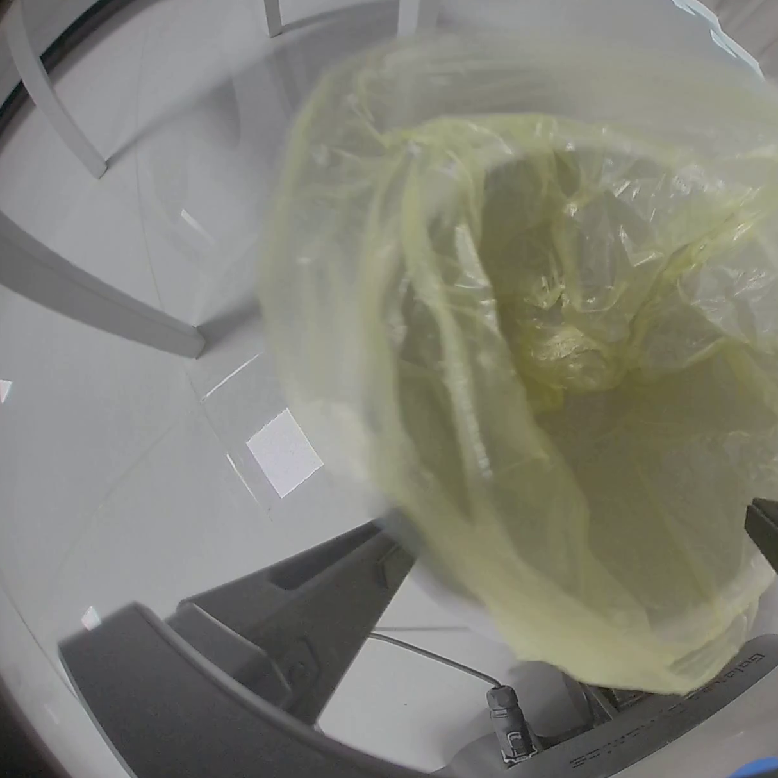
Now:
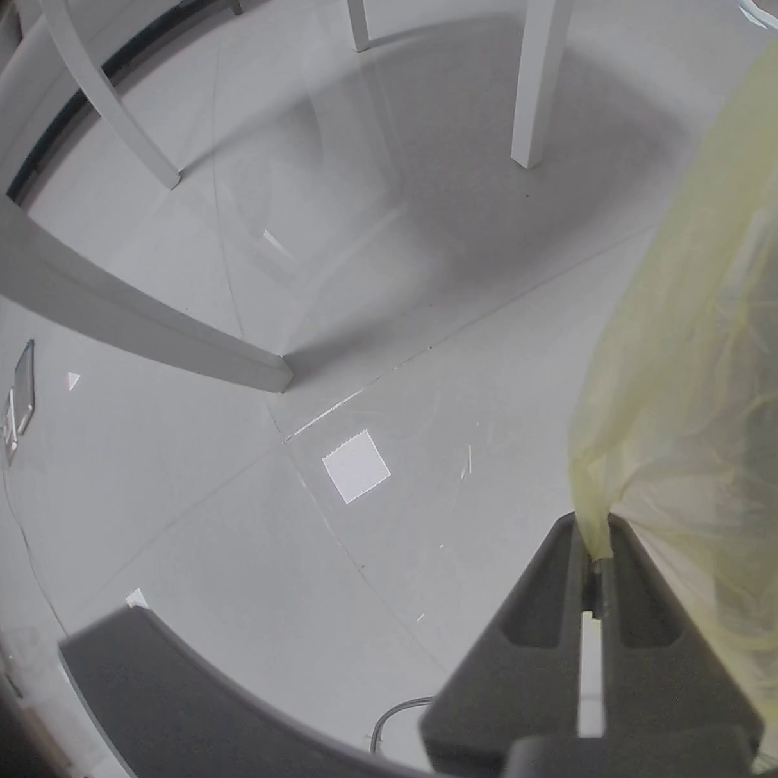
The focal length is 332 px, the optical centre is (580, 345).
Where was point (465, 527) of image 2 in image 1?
[353, 470]
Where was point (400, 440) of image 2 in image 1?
[296, 394]
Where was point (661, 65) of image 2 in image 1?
[566, 48]
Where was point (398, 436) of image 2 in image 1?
[294, 390]
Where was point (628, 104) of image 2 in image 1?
[524, 86]
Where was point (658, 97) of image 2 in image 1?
[556, 79]
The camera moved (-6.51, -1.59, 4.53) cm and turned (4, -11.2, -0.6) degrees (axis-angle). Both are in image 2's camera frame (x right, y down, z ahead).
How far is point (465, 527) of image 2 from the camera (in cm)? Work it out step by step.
In image 1: (353, 470)
Lens distortion: too large to triangulate
Estimated depth ≈ 24.5 cm
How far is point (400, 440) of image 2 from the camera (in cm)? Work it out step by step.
In image 1: (296, 394)
Lens distortion: too large to triangulate
Estimated depth ≈ 25.0 cm
